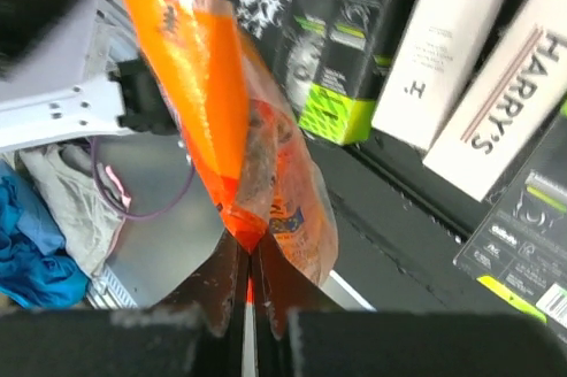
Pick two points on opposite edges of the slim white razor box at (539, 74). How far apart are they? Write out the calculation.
Physical size ≈ 5.7 cm
Opposite edges: (497, 46), (565, 91)
Size in pixels = √((565 - 497)² + (91 - 46)²) = 82 px
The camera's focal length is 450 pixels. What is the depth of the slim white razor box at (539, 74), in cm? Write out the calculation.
Depth = focal length × physical size / size in pixels = 450 × 5.7 / 82 = 31.3 cm
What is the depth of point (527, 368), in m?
0.031
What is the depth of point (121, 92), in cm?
45.3
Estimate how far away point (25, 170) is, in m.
0.810
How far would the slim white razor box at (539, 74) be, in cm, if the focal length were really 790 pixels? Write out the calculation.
Depth = focal length × physical size / size in pixels = 790 × 5.7 / 82 = 54.9 cm
